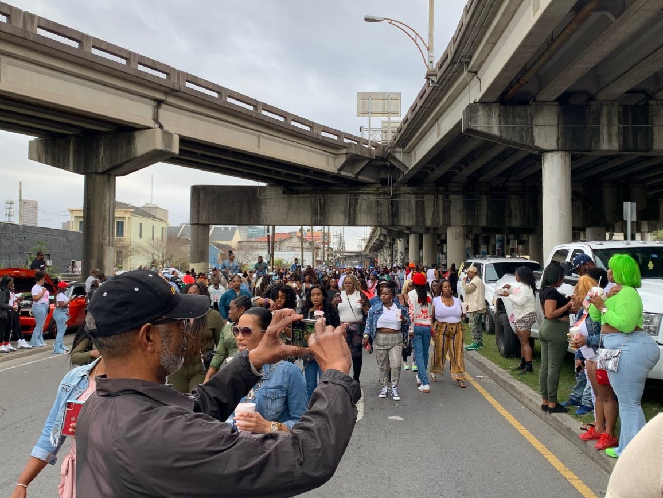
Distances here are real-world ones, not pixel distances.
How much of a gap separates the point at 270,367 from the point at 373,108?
4724cm

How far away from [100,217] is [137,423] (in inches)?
915

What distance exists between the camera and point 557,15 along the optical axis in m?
11.4

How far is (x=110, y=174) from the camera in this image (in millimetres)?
22925

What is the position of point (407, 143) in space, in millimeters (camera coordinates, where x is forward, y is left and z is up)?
(26032, -3490, 4838)

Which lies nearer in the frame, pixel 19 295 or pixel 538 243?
pixel 19 295

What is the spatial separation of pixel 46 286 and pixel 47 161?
8856mm

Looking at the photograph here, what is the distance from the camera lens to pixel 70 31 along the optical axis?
56.2ft

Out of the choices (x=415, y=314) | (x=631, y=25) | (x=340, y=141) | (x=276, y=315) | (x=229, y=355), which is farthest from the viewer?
(x=340, y=141)

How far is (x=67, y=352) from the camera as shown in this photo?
13941mm

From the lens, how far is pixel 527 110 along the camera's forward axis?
17.4 m

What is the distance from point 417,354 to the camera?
9.51 metres

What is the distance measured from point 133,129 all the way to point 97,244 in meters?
4.97

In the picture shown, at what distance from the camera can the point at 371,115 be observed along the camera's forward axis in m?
48.7

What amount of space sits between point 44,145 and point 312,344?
80.4 feet

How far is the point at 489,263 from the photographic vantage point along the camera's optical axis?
1636cm

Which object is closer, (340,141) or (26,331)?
(26,331)

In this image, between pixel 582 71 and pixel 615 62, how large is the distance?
1.21 m

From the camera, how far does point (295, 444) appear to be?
164 centimetres

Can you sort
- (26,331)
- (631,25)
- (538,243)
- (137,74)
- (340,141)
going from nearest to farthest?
(631,25) → (26,331) → (137,74) → (340,141) → (538,243)

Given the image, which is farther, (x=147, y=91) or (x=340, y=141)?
(x=340, y=141)

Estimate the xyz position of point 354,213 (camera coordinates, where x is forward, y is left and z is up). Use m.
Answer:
(31.56, -1.26, 1.97)

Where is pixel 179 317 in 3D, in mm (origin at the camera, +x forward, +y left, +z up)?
(1904, 505, -227)
